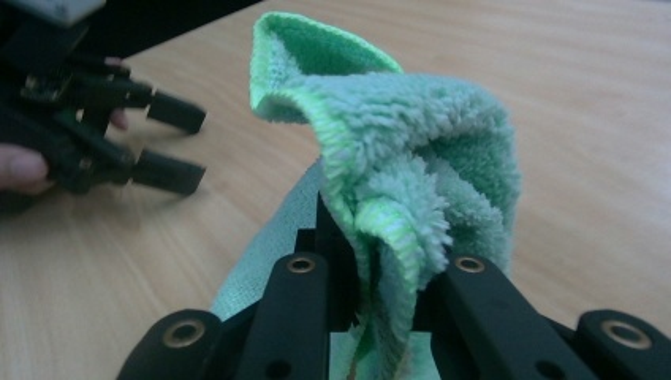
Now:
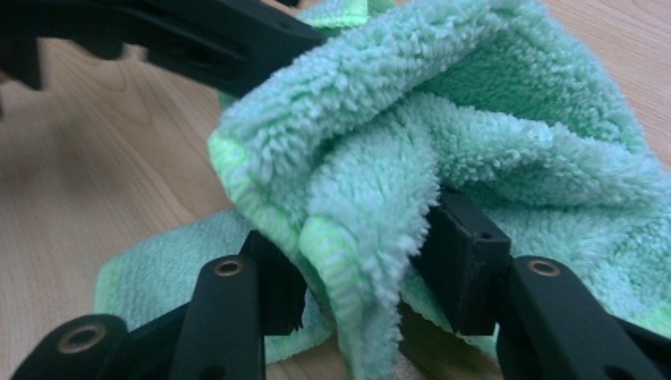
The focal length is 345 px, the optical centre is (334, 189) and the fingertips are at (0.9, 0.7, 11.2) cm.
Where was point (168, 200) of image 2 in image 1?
[146, 291]
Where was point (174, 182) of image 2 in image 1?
[152, 275]
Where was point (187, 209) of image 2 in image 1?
[160, 300]
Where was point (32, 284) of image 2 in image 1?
[34, 360]
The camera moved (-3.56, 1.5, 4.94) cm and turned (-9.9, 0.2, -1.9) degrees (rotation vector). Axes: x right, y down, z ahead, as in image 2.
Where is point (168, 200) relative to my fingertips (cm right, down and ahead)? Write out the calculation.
In image 1: (146, 291)
Lens distortion: small
With the camera's turn undone = (146, 291) rotated by (9.9, -0.2, 1.9) degrees = (149, 223)
Parallax in y = 223 - 200 = 23 px
Pixels from centre = 223 - 189 = 34 px
Depth = (focal length × move down - pixels from centre × move ahead) / parallax = (345 × 1.5 - 34 × 4.94) / 23 = (517.5 - 167.96) / 23 = 349.54 / 23 = 15.2 cm
Right of the camera = (x - centre x) × depth / focal length = (168 - 334) × 15.2 / 345 = -7.3 cm
Down from the camera = (y - centre y) × depth / focal length = (200 - 189) × 15.2 / 345 = 0.5 cm
From the fingertips = (right, down, depth) - fingertips = (-7.3, 0.5, 15.2) - (0.9, 0.7, 11.2) = (-8.2, -0.2, 4.0) cm
Would closing now pinch that exact spot? no
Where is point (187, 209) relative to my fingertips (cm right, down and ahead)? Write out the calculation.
In image 1: (160, 300)
Lens distortion: small, but the shift is too small to rely on once the turn is undone
Depth by eye ≈ 14.0 cm
Right of the camera = (x - centre x) × depth / focal length = (187 - 334) × 14.0 / 345 = -6.0 cm
Down from the camera = (y - centre y) × depth / focal length = (209 - 189) × 14.0 / 345 = 0.8 cm
From the fingertips = (right, down, depth) - fingertips = (-6.0, 0.8, 14.0) - (0.9, 0.7, 11.2) = (-6.9, 0.1, 2.8) cm
Would closing now pinch that exact spot? no
